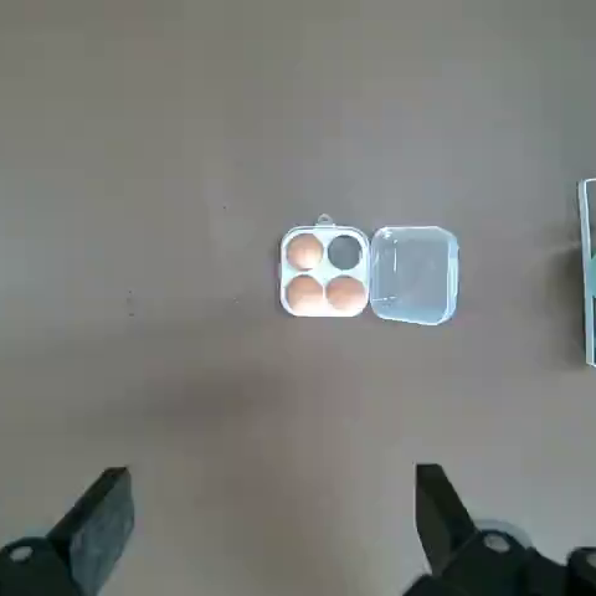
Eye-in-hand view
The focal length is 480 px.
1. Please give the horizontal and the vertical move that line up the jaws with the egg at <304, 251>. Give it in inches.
0.3 in right, then 2.5 in up
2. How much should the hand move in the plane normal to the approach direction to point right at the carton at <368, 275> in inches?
3.2 in right, then 1.4 in up
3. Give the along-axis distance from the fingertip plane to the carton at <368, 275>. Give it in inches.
16.1 in
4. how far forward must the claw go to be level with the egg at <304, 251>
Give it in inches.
15.8 in
